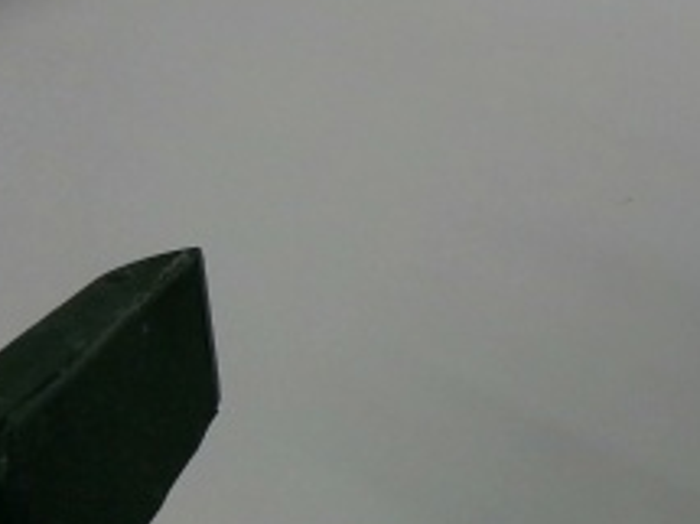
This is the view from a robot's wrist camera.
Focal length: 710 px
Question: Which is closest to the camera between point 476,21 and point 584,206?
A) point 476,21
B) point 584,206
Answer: B)

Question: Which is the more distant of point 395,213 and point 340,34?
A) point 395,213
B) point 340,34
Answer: B)

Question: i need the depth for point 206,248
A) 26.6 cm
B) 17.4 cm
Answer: A)

